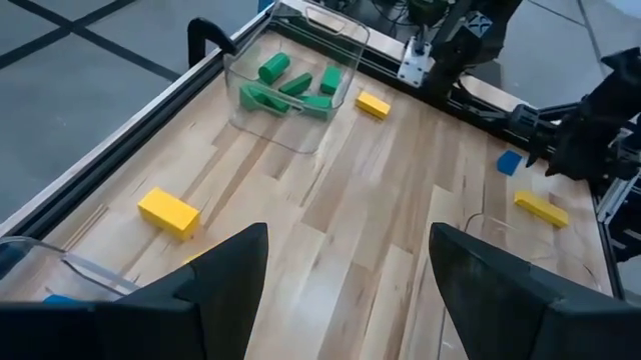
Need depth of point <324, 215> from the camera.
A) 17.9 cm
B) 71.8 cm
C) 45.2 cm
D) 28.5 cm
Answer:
C
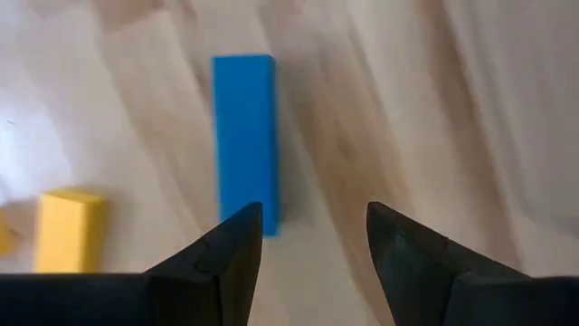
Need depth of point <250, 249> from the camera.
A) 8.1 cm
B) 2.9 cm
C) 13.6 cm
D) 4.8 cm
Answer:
A
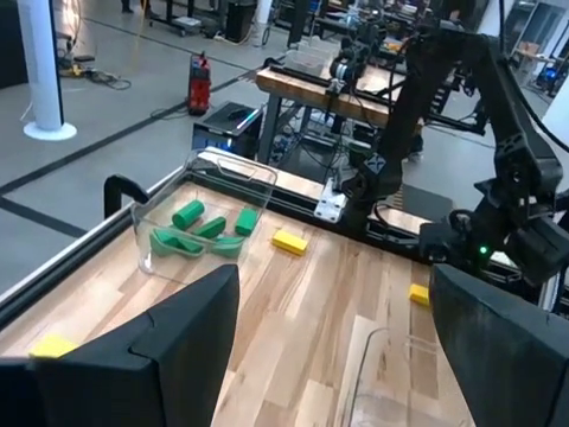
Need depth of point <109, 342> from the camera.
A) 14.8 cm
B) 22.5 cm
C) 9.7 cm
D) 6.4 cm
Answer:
D
